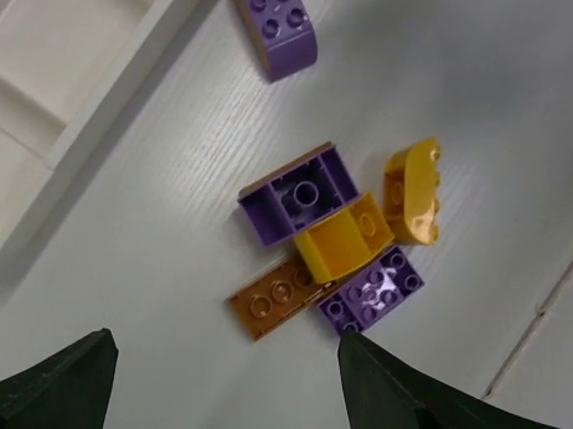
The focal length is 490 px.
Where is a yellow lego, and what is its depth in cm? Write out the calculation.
Pixel: (411, 169)
Opposite edges: (412, 146), (412, 242)
Apparent size = 242 - 146 = 96 px
Physical size ≈ 5.5 cm
Depth = focal length × physical size / apparent size = 490 × 5.5 / 96 = 28.1 cm
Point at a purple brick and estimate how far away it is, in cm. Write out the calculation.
Pixel: (270, 8)
Opposite edges: (249, 33), (304, 9)
Apparent size = √((304 - 249)² + (33 - 9)²) = 60 px
Physical size ≈ 3.4 cm
Depth = focal length × physical size / apparent size = 490 × 3.4 / 60 = 27.8 cm
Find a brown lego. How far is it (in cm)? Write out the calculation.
Pixel: (287, 289)
Opposite edges: (268, 273), (296, 314)
Apparent size = √((296 - 268)² + (314 - 273)²) = 50 px
Physical size ≈ 3.0 cm
Depth = focal length × physical size / apparent size = 490 × 3.0 / 50 = 29.4 cm
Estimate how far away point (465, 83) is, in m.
0.311
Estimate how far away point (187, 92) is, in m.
0.291
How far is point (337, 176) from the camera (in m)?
0.273
